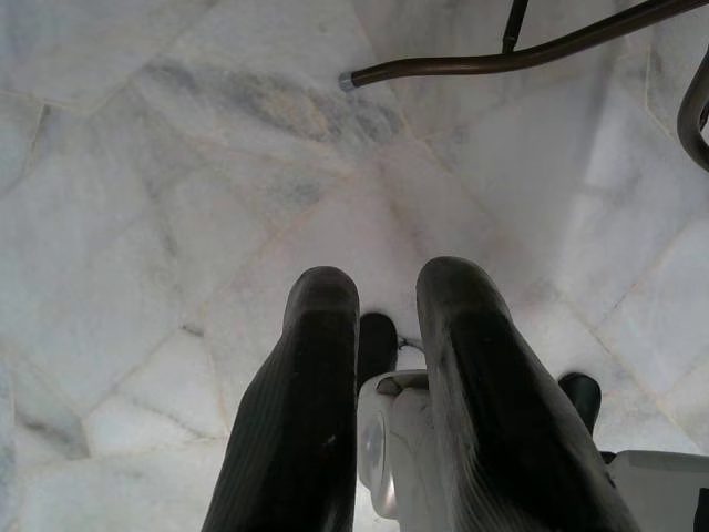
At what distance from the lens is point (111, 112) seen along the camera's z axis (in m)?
0.67

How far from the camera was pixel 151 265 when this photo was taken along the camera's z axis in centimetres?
65.4

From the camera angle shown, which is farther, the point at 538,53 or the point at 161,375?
the point at 161,375

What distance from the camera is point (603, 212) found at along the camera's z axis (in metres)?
0.68

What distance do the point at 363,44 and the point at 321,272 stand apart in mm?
672

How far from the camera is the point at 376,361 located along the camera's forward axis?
61.5cm

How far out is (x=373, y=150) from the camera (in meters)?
0.68

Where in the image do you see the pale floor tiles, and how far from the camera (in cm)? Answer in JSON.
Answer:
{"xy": [166, 166], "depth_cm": 66.6}

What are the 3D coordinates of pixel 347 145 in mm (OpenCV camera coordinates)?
(-16, -178, 677)

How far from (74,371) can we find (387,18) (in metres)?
0.70

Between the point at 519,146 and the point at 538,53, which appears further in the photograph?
the point at 519,146

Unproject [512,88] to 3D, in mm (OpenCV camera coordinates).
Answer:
(237, -270, 688)

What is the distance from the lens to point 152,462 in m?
0.65

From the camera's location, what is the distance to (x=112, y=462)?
2.120 feet

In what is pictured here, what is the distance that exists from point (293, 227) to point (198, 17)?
355 millimetres

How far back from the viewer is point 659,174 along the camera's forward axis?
688 mm

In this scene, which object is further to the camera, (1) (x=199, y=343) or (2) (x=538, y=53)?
(1) (x=199, y=343)

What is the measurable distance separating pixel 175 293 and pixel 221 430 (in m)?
0.21
